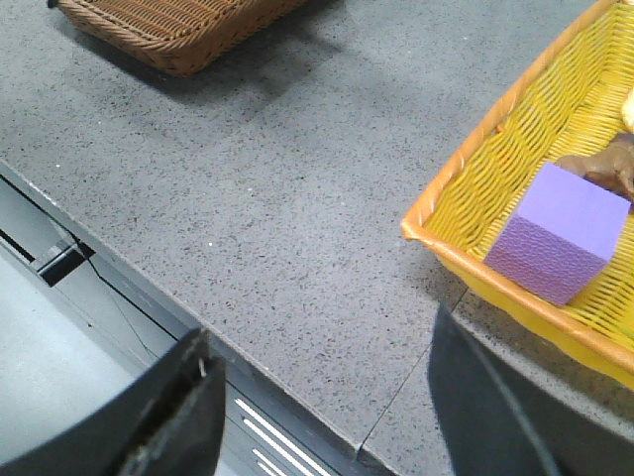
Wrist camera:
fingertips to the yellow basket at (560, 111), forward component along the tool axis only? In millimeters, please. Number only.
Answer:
357
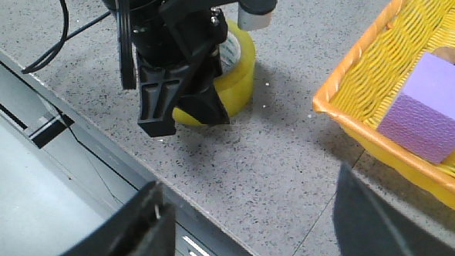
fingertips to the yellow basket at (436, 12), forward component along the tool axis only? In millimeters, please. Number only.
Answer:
356
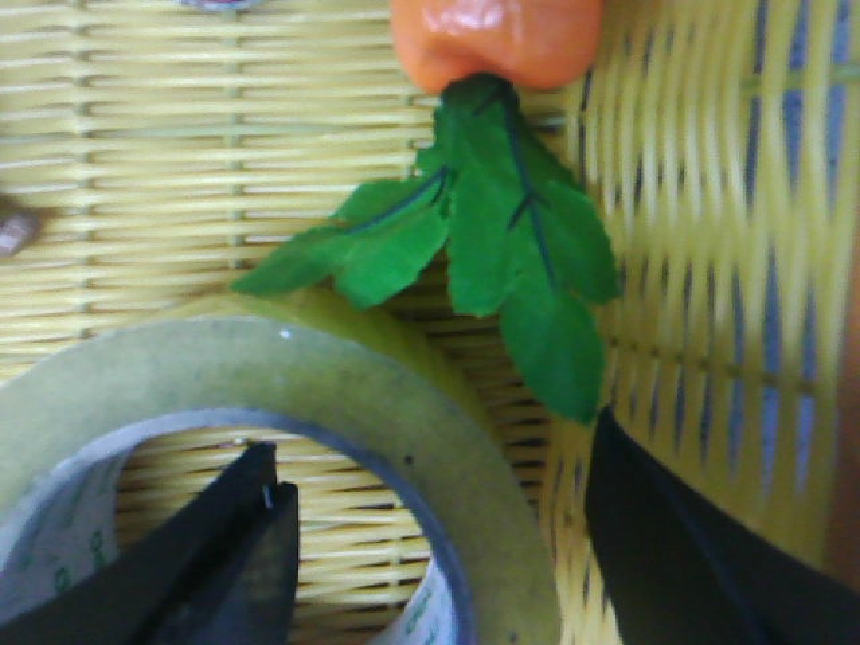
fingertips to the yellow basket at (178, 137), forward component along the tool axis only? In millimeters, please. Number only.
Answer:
58
